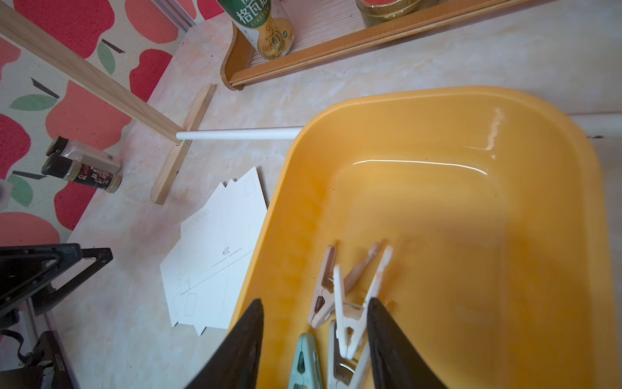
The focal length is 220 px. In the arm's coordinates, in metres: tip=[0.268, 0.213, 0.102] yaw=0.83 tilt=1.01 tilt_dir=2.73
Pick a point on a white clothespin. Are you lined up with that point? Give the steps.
White clothespin: at (351, 315)
Where the gripper would land, going straight down: (349, 310)
Gap right in the picture ≈ 0.000 m
Gap up in the picture ≈ -0.001 m
Picture right, in the arm's axes = (cos(yaw), sin(yaw)) = (cos(0.83), sin(0.83)) = (0.675, 0.738)
Picture up, in the arm's axes = (-sin(yaw), cos(yaw)) = (-0.738, 0.675)
Move = gap right × picture right + gap up × picture up = 0.000 × (0.675, 0.738) + (-0.001) × (-0.738, 0.675) = (0.001, -0.001) m
New position = tip + move = (0.268, 0.213) + (0.001, -0.001) = (0.269, 0.212) m
Distance to move = √(0.001² + (-0.001)²) = 0.001 m
Lined up (within 0.02 m)? 0.001 < 0.02, so yes
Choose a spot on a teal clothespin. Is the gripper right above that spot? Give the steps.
Teal clothespin: at (305, 374)
Where the gripper would land, going straight down: (349, 310)
Gap right in the picture ≈ -0.045 m
Gap up in the picture ≈ -0.038 m
Picture right, in the arm's axes = (cos(yaw), sin(yaw)) = (cos(0.83), sin(0.83)) = (0.675, 0.738)
Picture up, in the arm's axes = (-sin(yaw), cos(yaw)) = (-0.738, 0.675)
Move = gap right × picture right + gap up × picture up = -0.045 × (0.675, 0.738) + (-0.038) × (-0.738, 0.675) = (-0.002, -0.059) m
New position = tip + move = (0.268, 0.213) + (-0.002, -0.059) = (0.266, 0.154) m
Distance to move = √((-0.002)² + (-0.059)²) = 0.059 m
Lined up (within 0.02 m)? 0.059 ≥ 0.02, so no
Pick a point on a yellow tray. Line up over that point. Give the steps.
Yellow tray: at (461, 174)
Where the gripper would land, going straight down: (349, 310)
Gap right in the picture ≈ 0.082 m
Gap up in the picture ≈ 0.086 m
Picture right, in the arm's axes = (cos(yaw), sin(yaw)) = (cos(0.83), sin(0.83)) = (0.675, 0.738)
Picture up, in the arm's axes = (-sin(yaw), cos(yaw)) = (-0.738, 0.675)
Move = gap right × picture right + gap up × picture up = 0.082 × (0.675, 0.738) + 0.086 × (-0.738, 0.675) = (-0.008, 0.119) m
New position = tip + move = (0.268, 0.213) + (-0.008, 0.119) = (0.260, 0.332) m
Distance to move = √((-0.008)² + 0.119²) = 0.119 m
Lined up before the move (within 0.02 m)? 0.119 ≥ 0.02, so no
